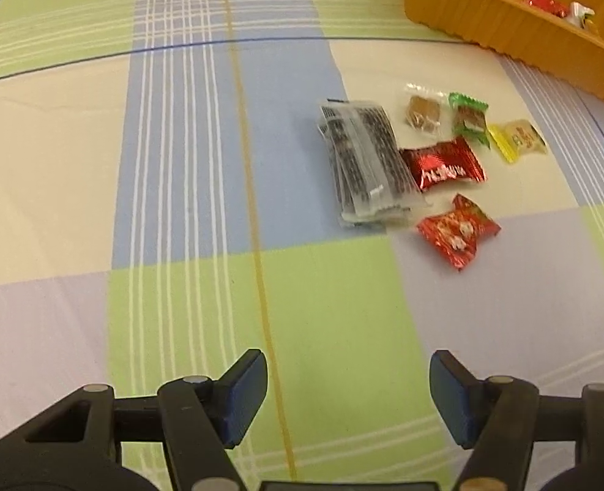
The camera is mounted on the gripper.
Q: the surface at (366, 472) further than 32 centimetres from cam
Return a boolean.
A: false
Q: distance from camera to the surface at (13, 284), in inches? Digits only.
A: 8.3
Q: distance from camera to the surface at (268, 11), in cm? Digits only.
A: 33.7
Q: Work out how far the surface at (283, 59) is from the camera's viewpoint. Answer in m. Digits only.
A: 0.310
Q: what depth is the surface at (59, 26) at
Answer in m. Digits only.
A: 0.312
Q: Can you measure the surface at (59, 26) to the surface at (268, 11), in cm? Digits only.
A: 17.9
